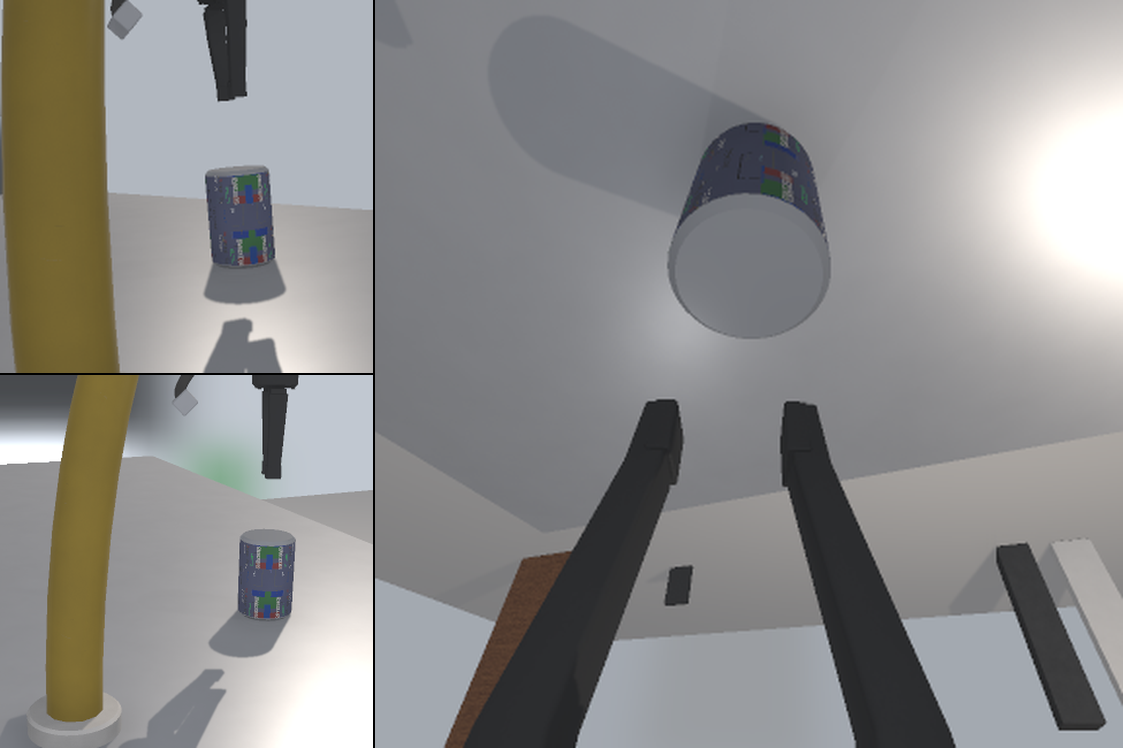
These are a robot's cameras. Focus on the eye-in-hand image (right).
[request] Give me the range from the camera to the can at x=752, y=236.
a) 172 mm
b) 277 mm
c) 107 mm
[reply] a) 172 mm
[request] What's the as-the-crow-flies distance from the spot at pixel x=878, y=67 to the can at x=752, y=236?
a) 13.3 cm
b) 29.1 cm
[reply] a) 13.3 cm
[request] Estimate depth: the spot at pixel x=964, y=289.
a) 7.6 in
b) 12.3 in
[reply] b) 12.3 in
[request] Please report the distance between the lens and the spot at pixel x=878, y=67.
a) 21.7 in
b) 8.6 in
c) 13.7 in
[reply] b) 8.6 in
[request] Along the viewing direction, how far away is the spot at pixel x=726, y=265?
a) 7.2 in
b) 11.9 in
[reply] a) 7.2 in
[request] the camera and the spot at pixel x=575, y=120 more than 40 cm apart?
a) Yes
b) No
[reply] b) No
